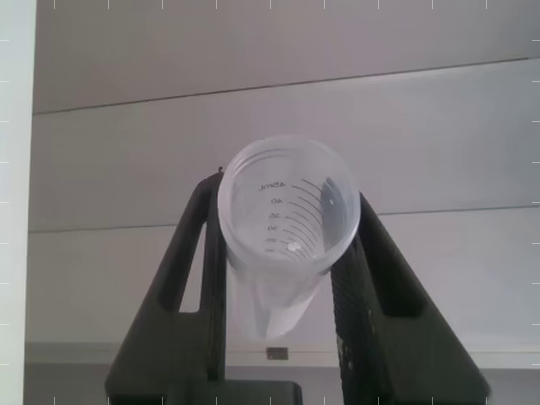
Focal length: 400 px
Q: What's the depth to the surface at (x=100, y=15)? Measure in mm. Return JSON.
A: {"value_mm": 1105}
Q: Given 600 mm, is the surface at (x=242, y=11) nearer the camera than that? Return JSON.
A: {"value": false}
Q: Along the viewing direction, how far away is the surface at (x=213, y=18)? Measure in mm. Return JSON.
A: {"value_mm": 1098}
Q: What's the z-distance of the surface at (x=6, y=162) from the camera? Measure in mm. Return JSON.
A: {"value_mm": 331}
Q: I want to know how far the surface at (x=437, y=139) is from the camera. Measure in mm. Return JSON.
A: {"value_mm": 1132}
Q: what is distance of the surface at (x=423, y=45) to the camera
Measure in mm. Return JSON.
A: {"value_mm": 1111}
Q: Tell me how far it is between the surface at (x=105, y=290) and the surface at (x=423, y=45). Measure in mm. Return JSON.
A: {"value_mm": 1070}
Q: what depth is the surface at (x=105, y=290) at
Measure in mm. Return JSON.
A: {"value_mm": 970}
